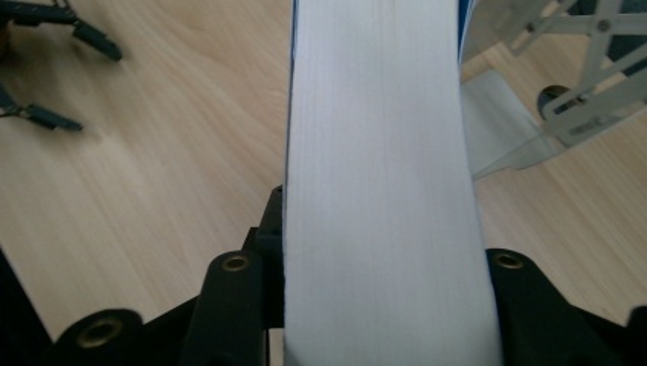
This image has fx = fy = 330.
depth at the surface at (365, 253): 7 cm.
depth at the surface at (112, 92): 32 cm.
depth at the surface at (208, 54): 33 cm.
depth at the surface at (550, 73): 35 cm.
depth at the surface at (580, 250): 32 cm.
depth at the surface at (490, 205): 32 cm.
